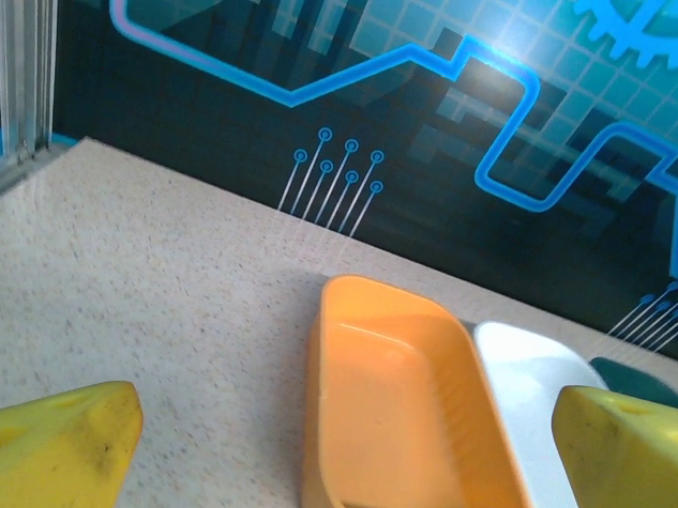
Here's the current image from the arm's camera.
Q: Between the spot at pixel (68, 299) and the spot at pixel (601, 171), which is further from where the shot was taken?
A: The spot at pixel (601, 171).
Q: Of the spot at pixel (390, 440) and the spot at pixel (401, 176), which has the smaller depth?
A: The spot at pixel (390, 440).
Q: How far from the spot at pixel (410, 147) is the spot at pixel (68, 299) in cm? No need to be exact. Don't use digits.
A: Forty-one centimetres.
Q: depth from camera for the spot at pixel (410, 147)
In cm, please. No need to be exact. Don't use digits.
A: Fifty-four centimetres.
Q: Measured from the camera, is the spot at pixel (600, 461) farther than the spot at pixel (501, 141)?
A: No.
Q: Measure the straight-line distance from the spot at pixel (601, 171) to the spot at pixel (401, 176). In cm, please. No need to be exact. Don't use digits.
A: Twenty-seven centimetres.
